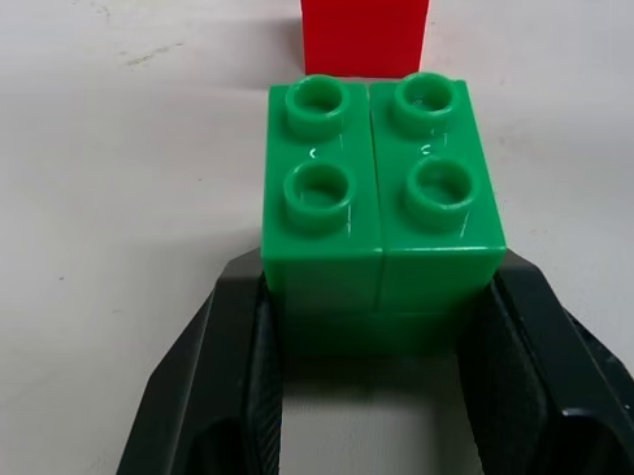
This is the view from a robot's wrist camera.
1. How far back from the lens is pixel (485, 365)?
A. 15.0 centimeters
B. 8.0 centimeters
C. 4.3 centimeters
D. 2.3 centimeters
B
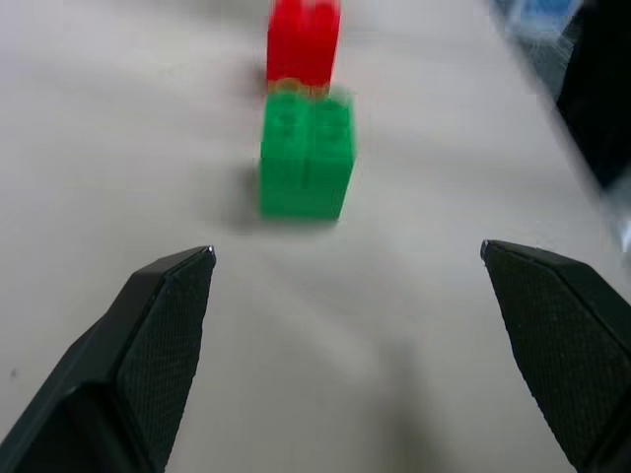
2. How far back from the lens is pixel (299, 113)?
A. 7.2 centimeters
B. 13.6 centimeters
B
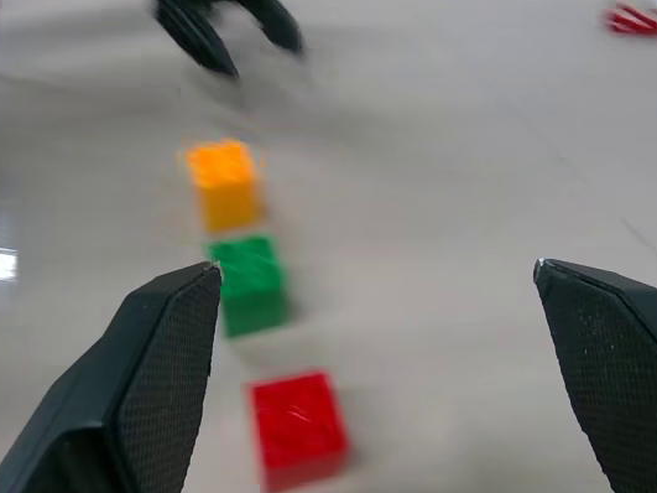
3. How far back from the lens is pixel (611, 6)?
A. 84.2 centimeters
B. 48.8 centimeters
B
